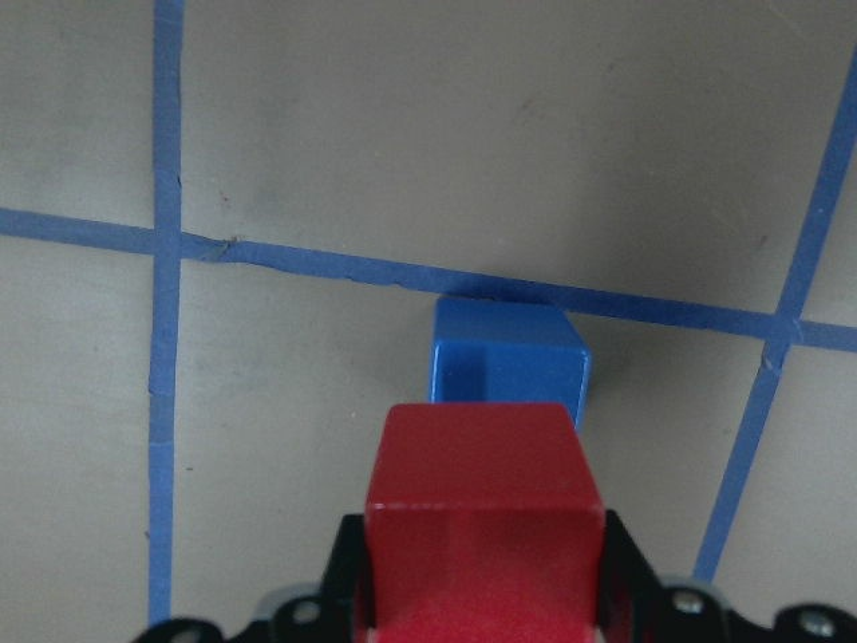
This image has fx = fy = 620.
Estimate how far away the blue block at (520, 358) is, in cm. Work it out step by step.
True size ≈ 4.9 cm
Opposite edges: (433, 344), (588, 370)
Size in the image = √((588 - 433)² + (370 - 344)²) = 157 px
Depth = focal length × true size / size in the image = 620 × 4.9 / 157 = 19.4 cm
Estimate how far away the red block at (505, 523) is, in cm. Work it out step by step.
True size ≈ 4.9 cm
Opposite edges: (366, 523), (603, 523)
Size in the image = 603 - 366 = 237 px
Depth = focal length × true size / size in the image = 620 × 4.9 / 237 = 12.8 cm
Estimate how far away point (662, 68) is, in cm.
21.3
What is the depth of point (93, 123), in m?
0.220
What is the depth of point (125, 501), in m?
0.266
